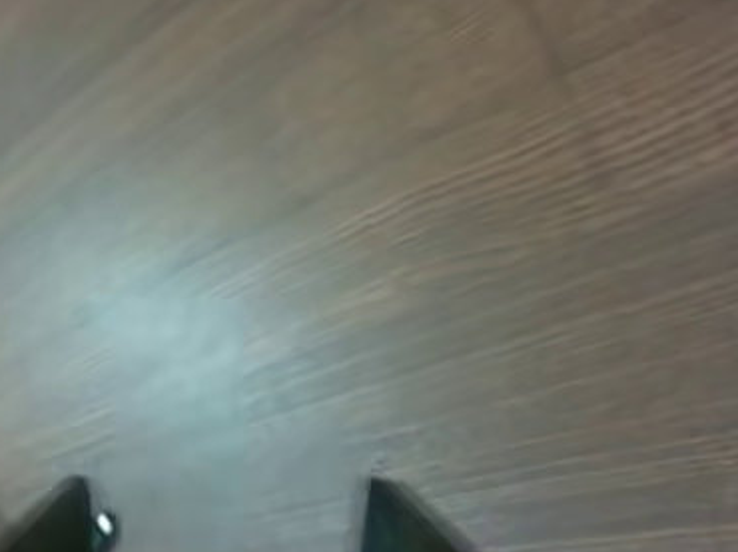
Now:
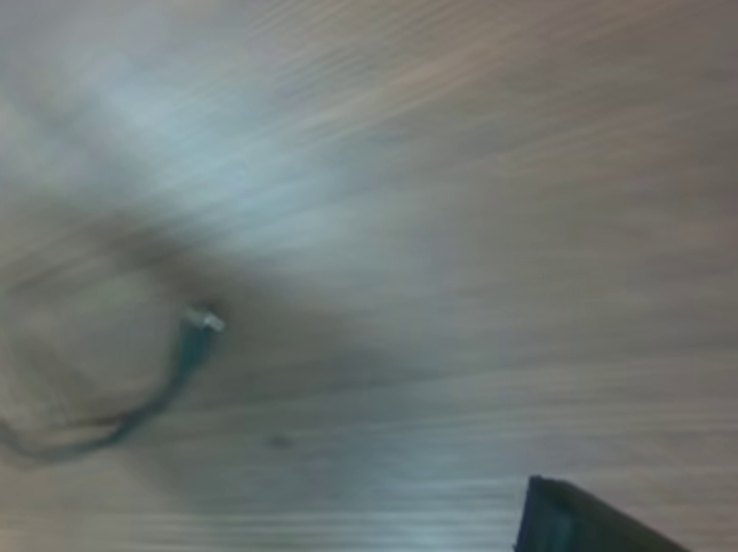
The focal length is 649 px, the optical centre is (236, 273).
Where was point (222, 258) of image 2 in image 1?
[113, 480]
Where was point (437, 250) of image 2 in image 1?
[257, 477]
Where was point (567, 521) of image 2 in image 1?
on the gripper
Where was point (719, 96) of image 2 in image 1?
[402, 380]
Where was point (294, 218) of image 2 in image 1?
[161, 451]
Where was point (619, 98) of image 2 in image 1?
[349, 378]
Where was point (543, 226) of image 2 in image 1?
[319, 462]
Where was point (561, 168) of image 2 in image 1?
[324, 422]
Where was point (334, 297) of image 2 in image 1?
[192, 513]
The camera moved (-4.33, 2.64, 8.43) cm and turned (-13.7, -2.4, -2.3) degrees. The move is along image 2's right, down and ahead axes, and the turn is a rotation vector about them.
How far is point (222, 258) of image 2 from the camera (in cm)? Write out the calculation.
Same point in image 1: (113, 480)
Lens distortion: small
Corrected for the turn = (113, 480) rotated by (13.7, 2.4, 2.3) degrees = (141, 313)
Disparity in x = 141 - 222 = -81 px
Pixels from centre = 141 - 236 = -95 px
Depth = (focal length * move right - pixels from centre * move ahead) / disparity = (649 * (-4.33) - (-95) * 8.43) / (-81) = (-2810.17 - (-800.85)) / (-81) = -2009.32 / (-81) = 24.8 cm
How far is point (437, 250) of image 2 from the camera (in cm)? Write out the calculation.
Same point in image 1: (257, 477)
Lens distortion: small
Corrected for the turn = (257, 477) rotated by (13.7, 2.4, 2.3) degrees = (278, 317)
Disparity in x = 278 - 437 = -159 px
Pixels from centre = 278 - 236 = 42 px
Depth = (focal length * move right - pixels from centre * move ahead) / disparity = (649 * (-4.33) - 42 * 8.43) / (-159) = (-2810.17 - 354.06) / (-159) = -3164.23 / (-159) = 19.9 cm
